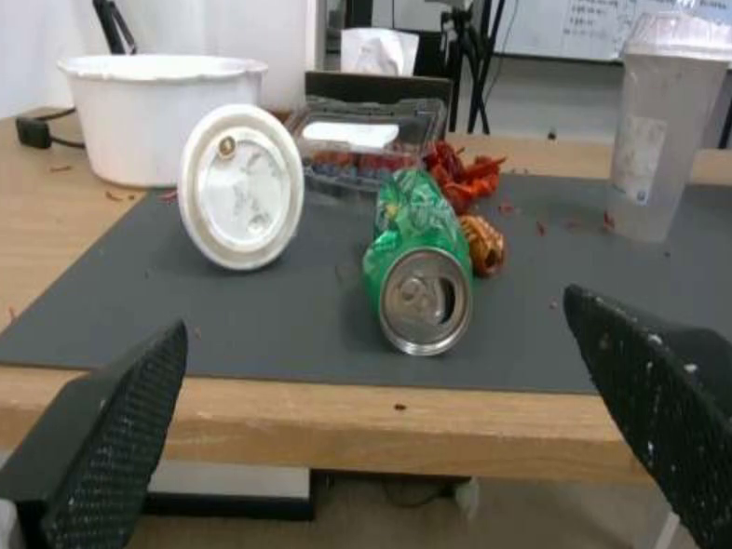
> In terms of distance from the camera, by what margin does the can located at (419, 265) exceed pixel (721, 541)?
0.182 m.
> Along the viewing direction, how far away is pixel (410, 548)?
1.113 m.
> Roughly how much farther back than pixel (425, 361) is pixel (534, 234)?
0.182 m.
